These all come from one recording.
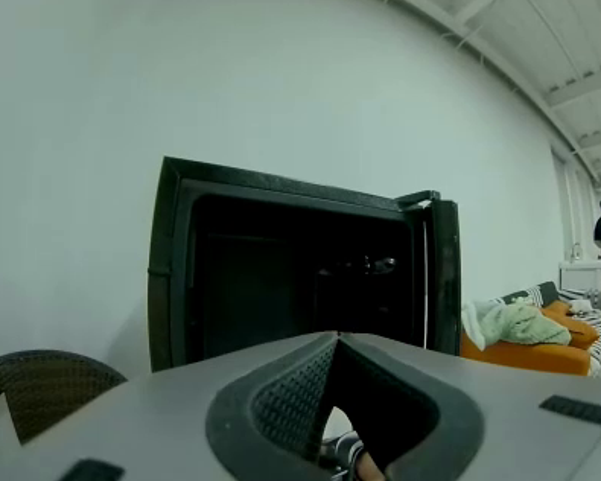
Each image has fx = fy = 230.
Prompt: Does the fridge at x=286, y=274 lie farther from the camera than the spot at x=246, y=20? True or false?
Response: False

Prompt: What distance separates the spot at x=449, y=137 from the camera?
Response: Around 111.9 centimetres

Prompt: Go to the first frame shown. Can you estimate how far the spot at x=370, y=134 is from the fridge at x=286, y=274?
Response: Around 76.7 centimetres

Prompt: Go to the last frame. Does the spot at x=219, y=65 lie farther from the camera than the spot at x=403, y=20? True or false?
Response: False

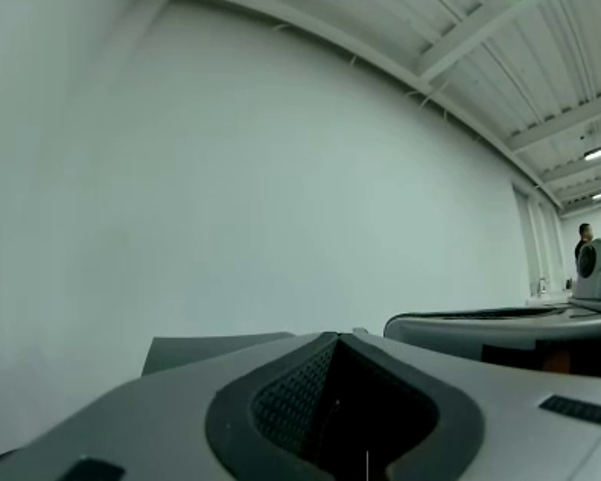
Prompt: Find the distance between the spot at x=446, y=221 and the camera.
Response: Around 145.6 centimetres

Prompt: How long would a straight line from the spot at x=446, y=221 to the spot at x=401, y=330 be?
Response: Around 168.6 centimetres

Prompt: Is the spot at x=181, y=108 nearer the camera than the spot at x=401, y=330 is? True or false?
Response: False

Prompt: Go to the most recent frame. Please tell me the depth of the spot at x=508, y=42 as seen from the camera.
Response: Around 96.0 centimetres

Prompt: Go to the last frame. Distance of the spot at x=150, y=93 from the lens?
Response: Around 82.5 centimetres

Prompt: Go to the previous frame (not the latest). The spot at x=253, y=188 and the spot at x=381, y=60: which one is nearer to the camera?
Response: The spot at x=253, y=188

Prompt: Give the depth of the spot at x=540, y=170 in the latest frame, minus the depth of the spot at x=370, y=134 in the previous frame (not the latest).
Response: 165.6 centimetres

